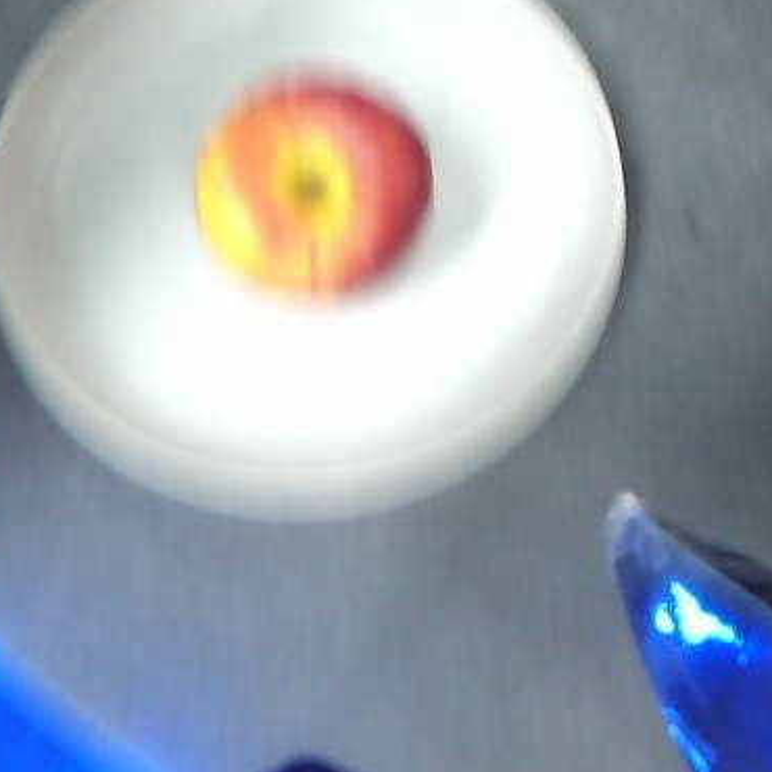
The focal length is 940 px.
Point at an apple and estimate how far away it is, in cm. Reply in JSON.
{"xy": [311, 176], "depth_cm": 25.5}
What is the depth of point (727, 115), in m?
0.318
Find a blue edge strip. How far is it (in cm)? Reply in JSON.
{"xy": [11, 764], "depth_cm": 29.3}
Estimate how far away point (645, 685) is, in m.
0.285
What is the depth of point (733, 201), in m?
0.312
